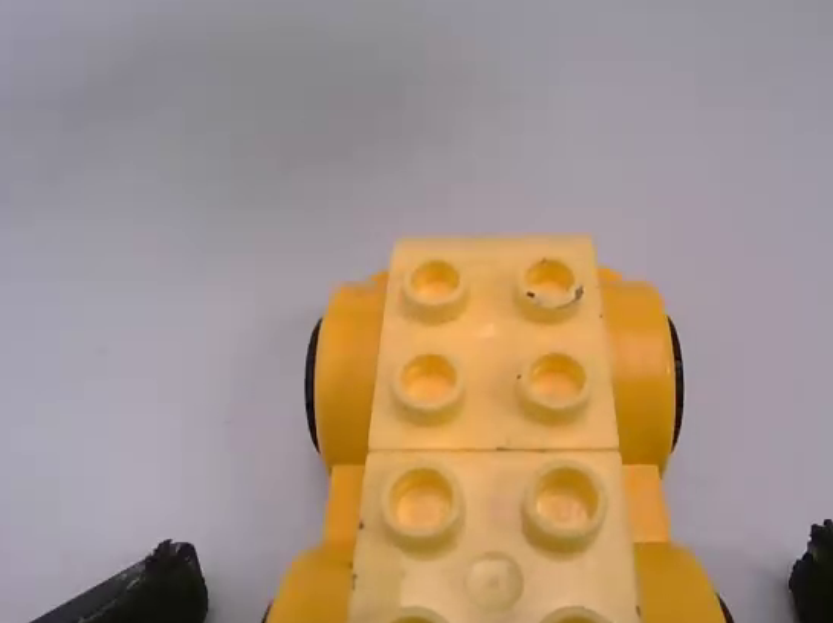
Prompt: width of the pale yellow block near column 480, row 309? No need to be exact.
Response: 3 centimetres

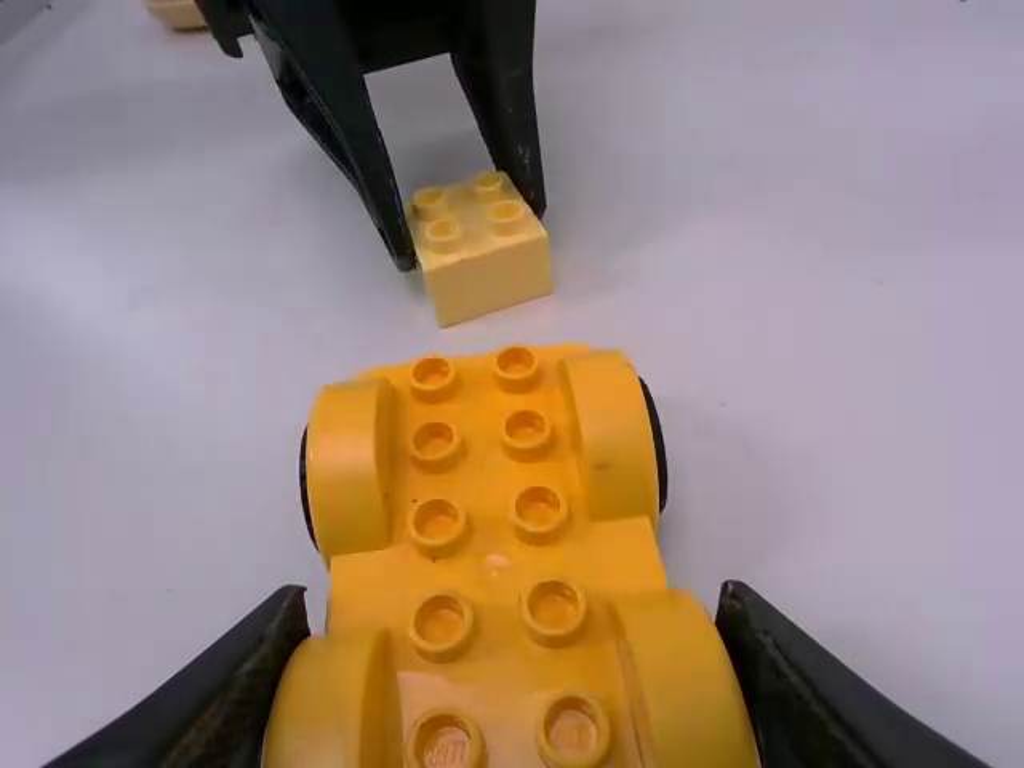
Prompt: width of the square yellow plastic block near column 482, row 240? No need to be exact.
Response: 3 centimetres

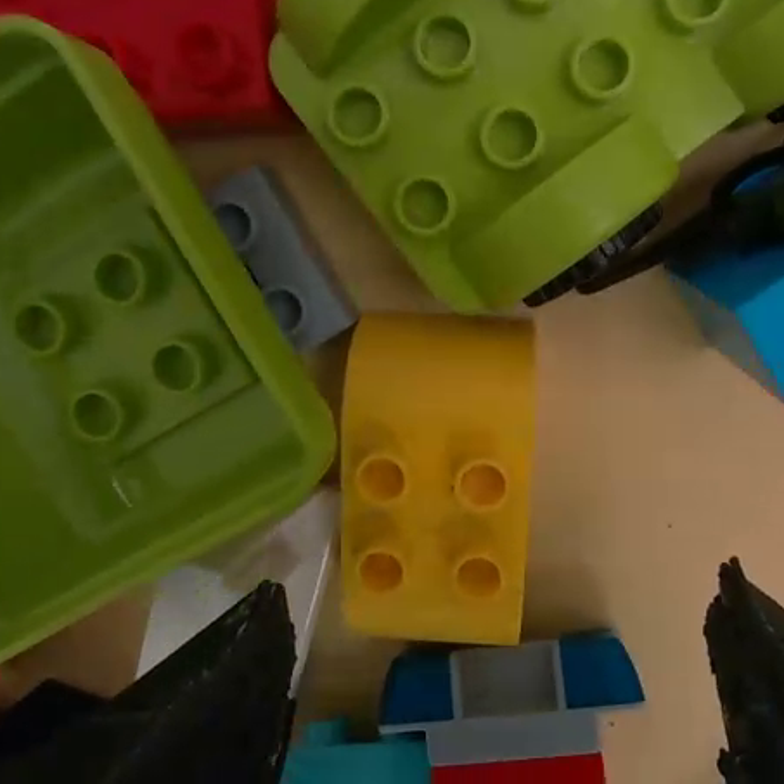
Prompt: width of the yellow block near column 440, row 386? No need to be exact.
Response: 3 centimetres

